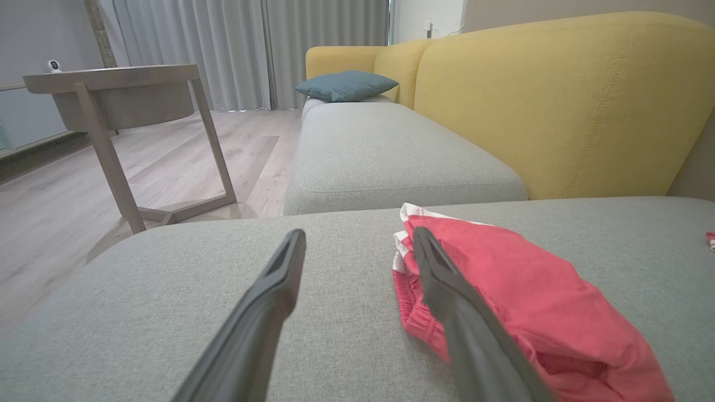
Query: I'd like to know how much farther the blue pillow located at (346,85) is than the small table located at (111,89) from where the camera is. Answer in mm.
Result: 868 mm
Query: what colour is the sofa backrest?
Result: Yellow
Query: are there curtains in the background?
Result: Yes, there are.
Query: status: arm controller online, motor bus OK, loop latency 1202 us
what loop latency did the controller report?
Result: The reported loop latency is 1202 us.
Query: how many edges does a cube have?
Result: 12 edges
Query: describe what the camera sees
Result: A gripper is over a grey sofa seat with a crumpled red and white garment on it, with a cushion, a small table and curtains further back.
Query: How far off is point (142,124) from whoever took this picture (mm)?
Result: 767 mm
